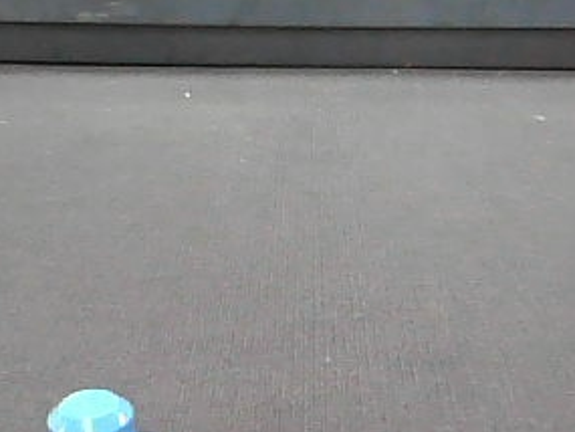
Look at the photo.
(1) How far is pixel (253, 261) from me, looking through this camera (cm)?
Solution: 56.9 centimeters, roughly.
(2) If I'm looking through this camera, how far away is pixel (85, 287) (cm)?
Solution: It's 54.1 centimeters away.
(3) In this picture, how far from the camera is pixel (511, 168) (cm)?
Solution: About 71.9 centimeters from the camera.
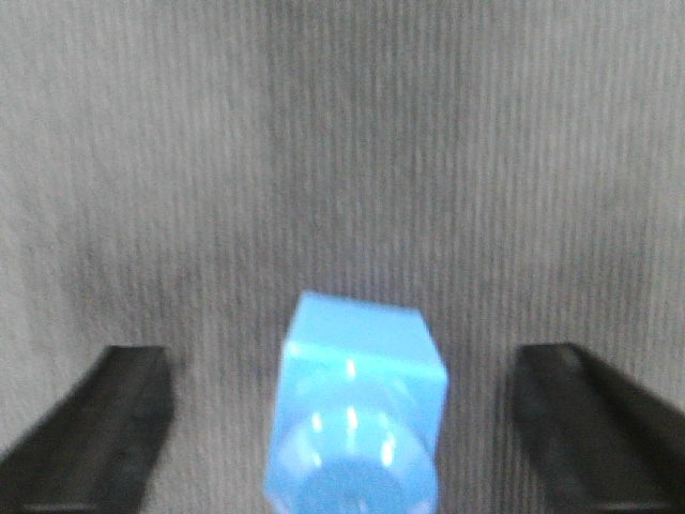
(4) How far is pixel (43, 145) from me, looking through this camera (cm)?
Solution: 13.9 centimeters, roughly.
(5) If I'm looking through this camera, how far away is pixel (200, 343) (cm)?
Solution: It's 14.6 centimeters away.
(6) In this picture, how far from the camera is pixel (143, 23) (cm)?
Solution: About 13.3 centimeters from the camera.
